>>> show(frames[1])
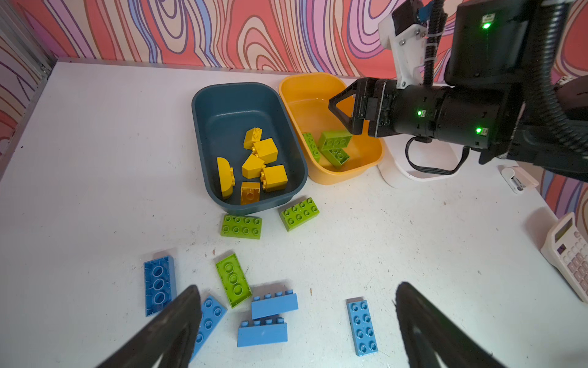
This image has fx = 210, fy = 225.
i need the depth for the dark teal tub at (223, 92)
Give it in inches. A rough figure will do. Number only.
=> 16
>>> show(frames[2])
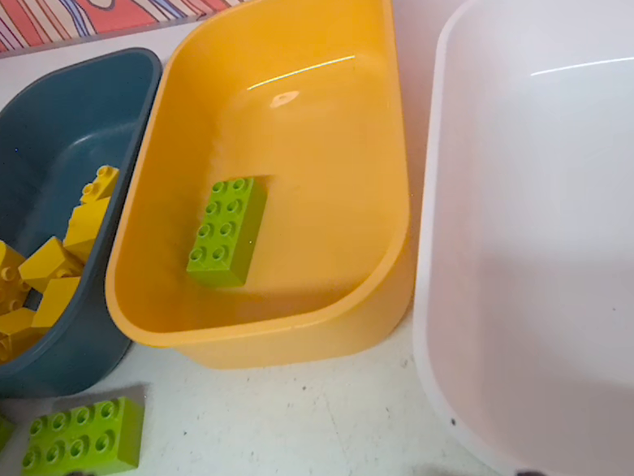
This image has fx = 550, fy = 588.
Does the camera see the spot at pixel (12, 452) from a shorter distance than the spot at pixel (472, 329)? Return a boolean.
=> False
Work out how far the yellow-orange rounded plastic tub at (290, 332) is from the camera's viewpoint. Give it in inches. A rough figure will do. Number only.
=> 9
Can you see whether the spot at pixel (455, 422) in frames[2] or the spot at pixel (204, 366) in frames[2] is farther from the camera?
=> spot at pixel (204, 366) in frames[2]
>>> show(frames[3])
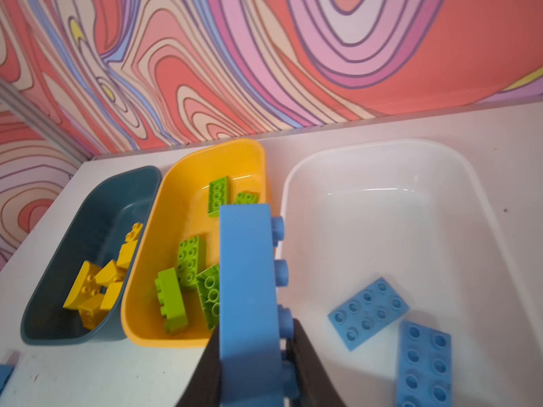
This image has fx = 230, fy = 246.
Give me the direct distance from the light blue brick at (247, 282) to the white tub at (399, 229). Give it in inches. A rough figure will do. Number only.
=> 9
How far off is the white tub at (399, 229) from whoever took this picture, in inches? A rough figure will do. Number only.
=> 10
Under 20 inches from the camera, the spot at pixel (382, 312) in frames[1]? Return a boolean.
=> True
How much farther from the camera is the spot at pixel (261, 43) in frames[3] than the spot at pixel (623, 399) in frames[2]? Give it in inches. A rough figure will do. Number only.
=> 4
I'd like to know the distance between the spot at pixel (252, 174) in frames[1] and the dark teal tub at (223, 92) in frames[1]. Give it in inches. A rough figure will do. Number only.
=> 7
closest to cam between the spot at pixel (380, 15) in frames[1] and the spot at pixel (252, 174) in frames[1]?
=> spot at pixel (252, 174) in frames[1]
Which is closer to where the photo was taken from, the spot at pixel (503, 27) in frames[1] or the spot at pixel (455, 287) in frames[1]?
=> spot at pixel (503, 27) in frames[1]
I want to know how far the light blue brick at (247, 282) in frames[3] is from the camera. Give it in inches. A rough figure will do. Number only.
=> 3
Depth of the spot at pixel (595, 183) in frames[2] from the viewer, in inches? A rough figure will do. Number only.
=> 11
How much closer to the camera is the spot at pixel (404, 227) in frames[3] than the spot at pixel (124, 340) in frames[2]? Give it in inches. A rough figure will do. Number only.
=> 3
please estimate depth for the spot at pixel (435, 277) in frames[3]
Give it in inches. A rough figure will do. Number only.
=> 9
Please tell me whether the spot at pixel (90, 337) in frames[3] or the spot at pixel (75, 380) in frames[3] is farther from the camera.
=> spot at pixel (75, 380) in frames[3]
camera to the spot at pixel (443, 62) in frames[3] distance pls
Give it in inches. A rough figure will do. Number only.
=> 13
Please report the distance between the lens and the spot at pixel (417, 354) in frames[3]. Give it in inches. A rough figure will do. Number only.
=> 7
